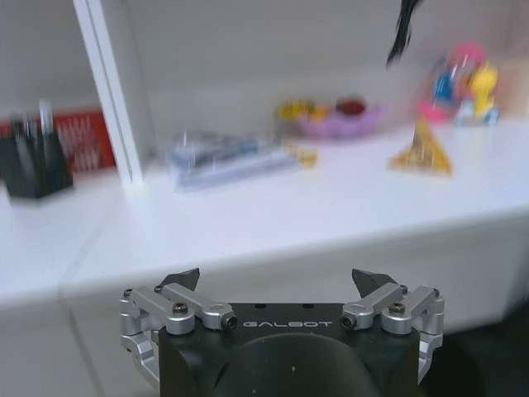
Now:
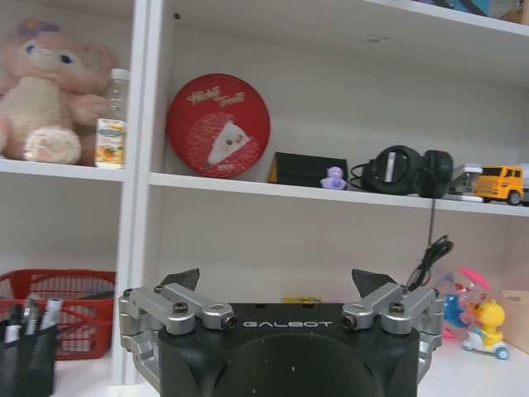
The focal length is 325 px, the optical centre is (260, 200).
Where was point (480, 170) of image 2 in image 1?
out of view
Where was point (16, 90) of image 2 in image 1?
out of view
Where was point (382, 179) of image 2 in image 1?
out of view
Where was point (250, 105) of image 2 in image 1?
out of view
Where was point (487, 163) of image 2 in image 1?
out of view
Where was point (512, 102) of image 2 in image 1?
out of view
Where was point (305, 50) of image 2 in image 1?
out of view
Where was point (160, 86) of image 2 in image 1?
out of view
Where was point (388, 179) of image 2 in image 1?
out of view
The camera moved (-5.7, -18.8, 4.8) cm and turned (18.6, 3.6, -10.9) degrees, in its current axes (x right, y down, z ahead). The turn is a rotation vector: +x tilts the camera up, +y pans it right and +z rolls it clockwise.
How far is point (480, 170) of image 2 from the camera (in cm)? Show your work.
Match in image 1: out of view, so can't triangulate
Depth ≈ 66.9 cm
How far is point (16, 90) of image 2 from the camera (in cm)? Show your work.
Match in image 1: out of view, so can't triangulate
Depth ≈ 56.8 cm
